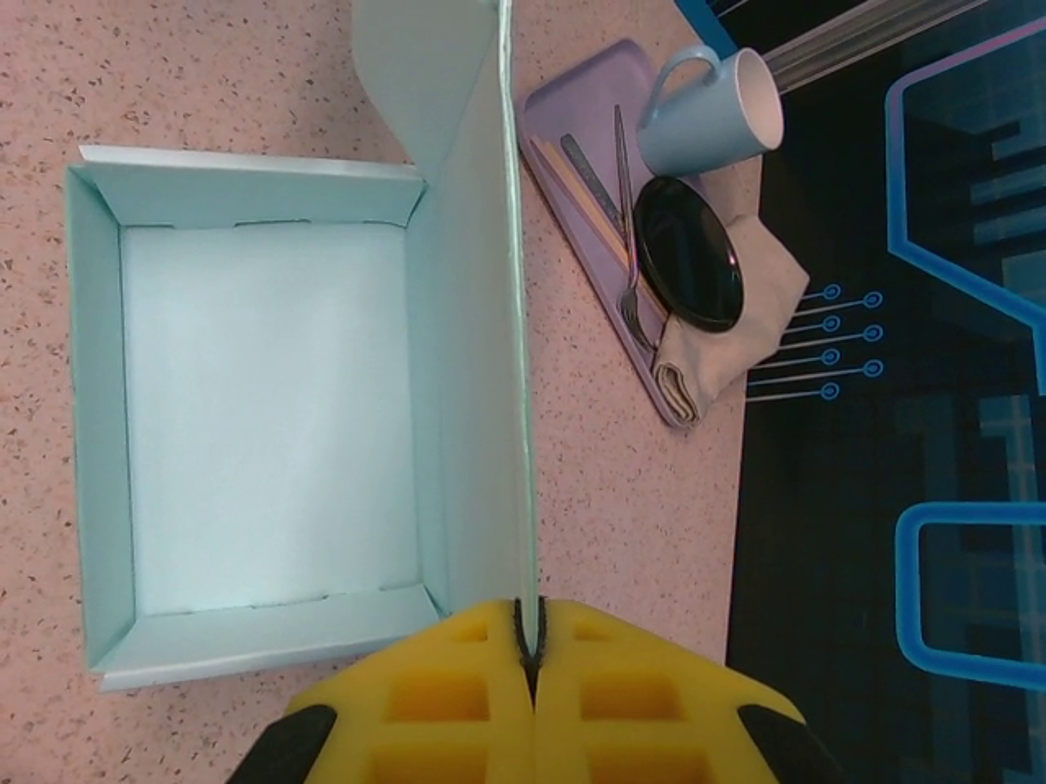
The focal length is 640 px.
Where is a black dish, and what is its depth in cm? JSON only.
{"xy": [688, 257], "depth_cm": 57.9}
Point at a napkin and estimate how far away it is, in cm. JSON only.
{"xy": [698, 363], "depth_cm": 55.4}
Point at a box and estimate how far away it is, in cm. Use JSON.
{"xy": [306, 472], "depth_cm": 22.3}
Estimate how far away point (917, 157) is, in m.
0.644
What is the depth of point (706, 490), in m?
0.596
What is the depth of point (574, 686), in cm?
6.6
